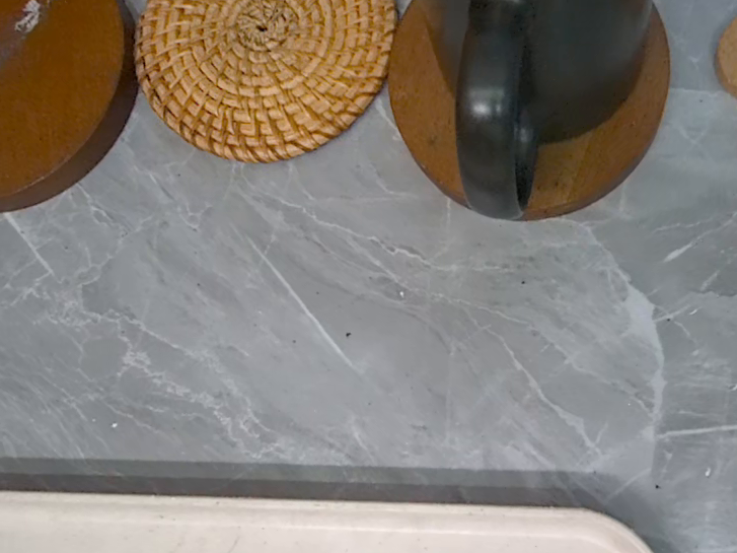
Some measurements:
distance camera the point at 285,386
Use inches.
Close to 11 inches.
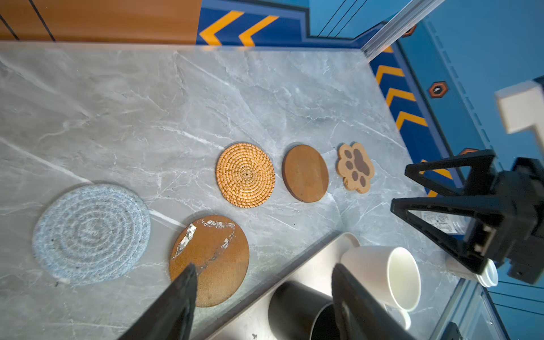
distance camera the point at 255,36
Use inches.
Close to 16 inches.
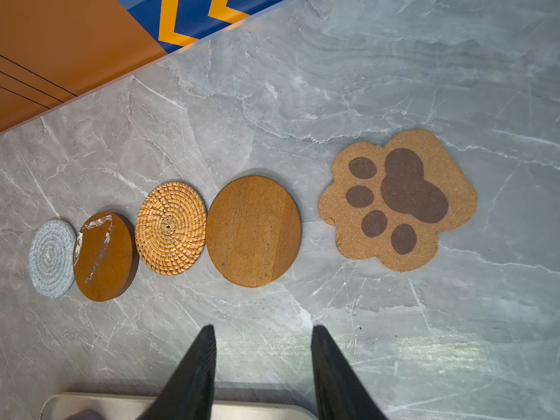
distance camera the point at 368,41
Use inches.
Close to 10 inches.
